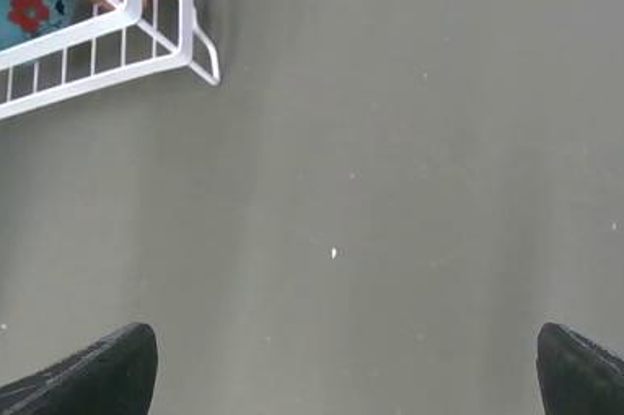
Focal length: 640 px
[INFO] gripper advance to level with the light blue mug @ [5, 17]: 321 mm
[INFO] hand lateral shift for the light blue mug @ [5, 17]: Left 239 mm
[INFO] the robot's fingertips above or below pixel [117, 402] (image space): Above
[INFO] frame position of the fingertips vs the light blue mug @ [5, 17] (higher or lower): Lower
